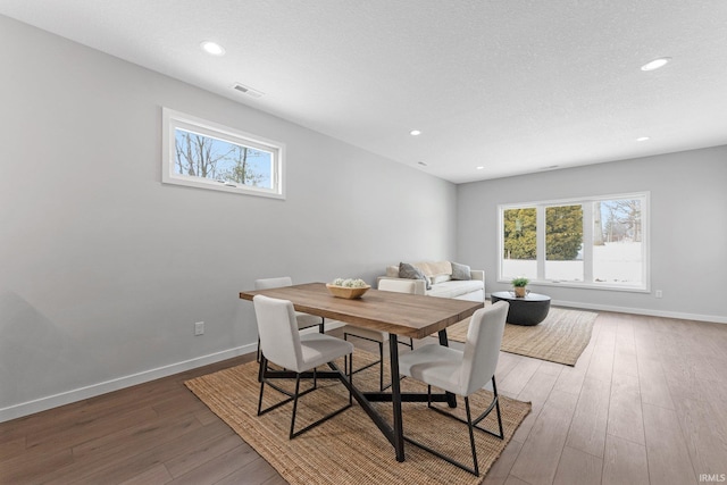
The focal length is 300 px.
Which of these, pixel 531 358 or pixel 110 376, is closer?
pixel 110 376

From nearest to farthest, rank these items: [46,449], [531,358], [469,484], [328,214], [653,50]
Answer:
[469,484] → [46,449] → [653,50] → [531,358] → [328,214]

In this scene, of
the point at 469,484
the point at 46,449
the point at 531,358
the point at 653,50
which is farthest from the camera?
the point at 531,358

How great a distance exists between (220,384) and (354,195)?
295 centimetres

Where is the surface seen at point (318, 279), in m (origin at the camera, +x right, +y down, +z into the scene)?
(-0.59, 0.49, 3.96)

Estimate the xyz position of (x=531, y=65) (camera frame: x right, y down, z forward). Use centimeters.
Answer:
(138, -146, 249)

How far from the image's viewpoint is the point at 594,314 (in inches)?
197

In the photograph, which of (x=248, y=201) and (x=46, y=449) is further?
(x=248, y=201)

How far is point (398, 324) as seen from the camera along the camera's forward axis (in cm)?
153

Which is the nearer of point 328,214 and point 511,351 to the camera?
point 511,351

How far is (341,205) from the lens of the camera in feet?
14.1

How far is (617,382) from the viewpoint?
2.57m

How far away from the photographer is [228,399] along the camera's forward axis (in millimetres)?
2264

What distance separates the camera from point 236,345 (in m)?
3.16

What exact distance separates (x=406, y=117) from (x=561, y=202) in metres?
4.11

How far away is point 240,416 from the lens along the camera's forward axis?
2.04m

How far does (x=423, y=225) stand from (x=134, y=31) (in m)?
4.95

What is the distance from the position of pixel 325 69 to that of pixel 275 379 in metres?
2.69

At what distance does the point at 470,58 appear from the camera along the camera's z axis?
7.89 ft

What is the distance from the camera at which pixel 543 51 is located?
2.31 m

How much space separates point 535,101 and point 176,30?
3236 mm

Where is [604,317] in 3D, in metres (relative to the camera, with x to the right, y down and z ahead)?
(3.87, 1.20, 4.84)

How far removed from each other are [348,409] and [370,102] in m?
2.86
